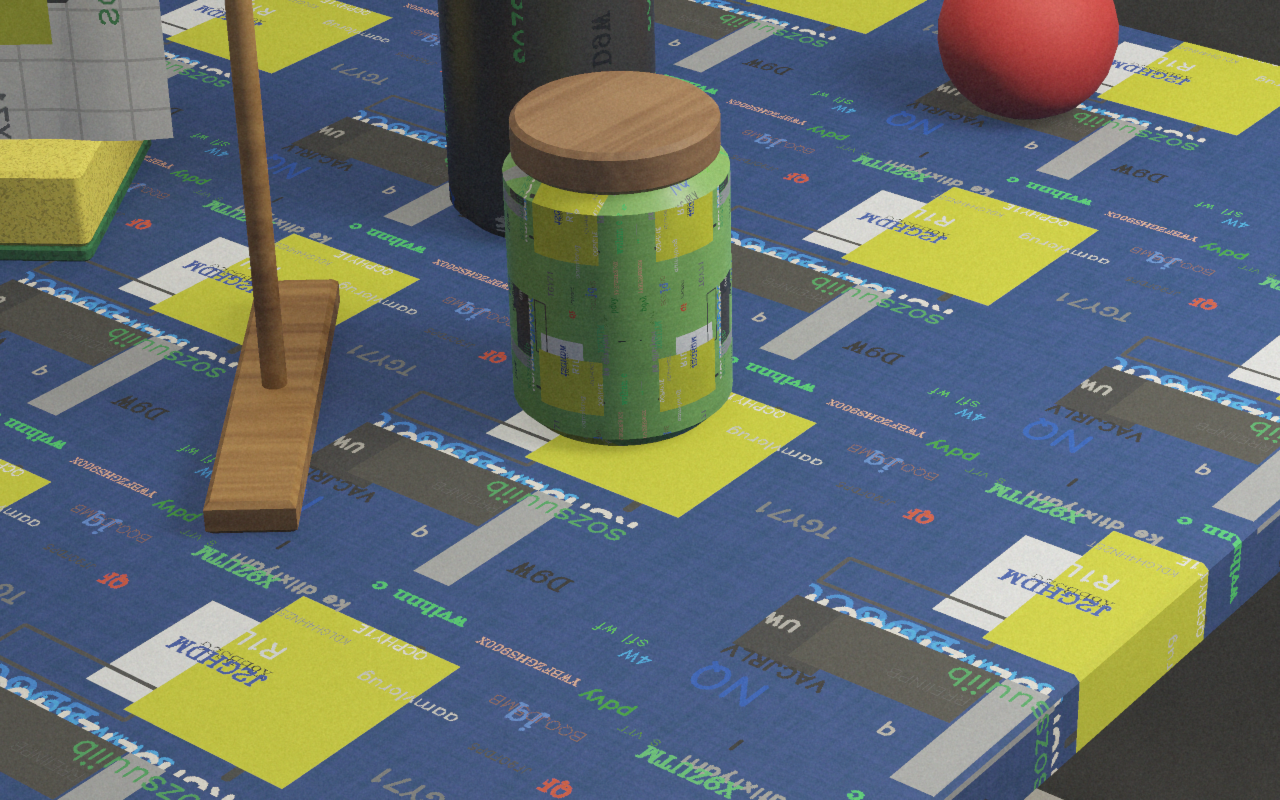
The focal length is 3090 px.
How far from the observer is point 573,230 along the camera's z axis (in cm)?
100.1

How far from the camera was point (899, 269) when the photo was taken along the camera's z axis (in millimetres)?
1154

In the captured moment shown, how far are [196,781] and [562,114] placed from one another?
0.263 meters

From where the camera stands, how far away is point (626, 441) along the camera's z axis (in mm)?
1039

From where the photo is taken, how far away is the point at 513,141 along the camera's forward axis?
3.322 ft

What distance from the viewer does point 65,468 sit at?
3.416 feet

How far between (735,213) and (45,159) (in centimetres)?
26.5

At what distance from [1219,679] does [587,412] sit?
2.995 feet

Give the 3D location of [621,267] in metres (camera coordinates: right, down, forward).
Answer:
(-0.006, -0.043, 1.005)

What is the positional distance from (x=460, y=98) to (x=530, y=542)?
235mm

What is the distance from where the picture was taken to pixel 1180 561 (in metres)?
0.973

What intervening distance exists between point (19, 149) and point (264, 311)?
184 millimetres

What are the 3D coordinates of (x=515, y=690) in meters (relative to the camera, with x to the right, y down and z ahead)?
(-0.037, 0.087, 0.920)

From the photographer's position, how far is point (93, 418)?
107.1cm

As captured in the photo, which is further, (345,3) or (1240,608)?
(1240,608)

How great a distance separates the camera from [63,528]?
39.66 inches

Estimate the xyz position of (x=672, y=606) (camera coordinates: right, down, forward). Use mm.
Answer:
(10, 64, 958)

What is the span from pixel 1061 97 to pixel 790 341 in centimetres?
20.3

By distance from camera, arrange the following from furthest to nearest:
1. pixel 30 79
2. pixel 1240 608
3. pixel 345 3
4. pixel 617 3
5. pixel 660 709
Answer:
pixel 1240 608
pixel 345 3
pixel 617 3
pixel 30 79
pixel 660 709

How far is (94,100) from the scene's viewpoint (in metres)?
0.994

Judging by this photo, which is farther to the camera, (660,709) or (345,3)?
(345,3)

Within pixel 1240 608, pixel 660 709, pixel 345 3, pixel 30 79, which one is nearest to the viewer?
pixel 660 709
